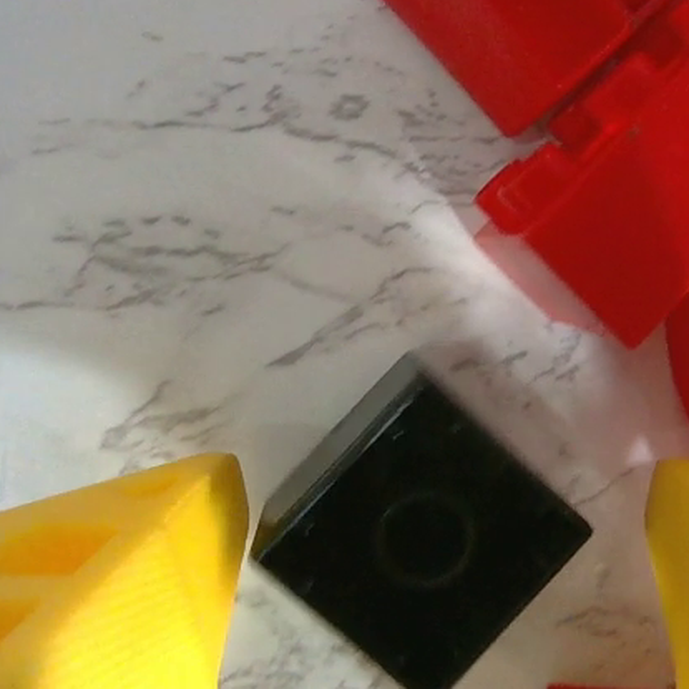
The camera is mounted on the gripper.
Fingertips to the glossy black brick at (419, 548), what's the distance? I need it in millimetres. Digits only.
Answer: 12
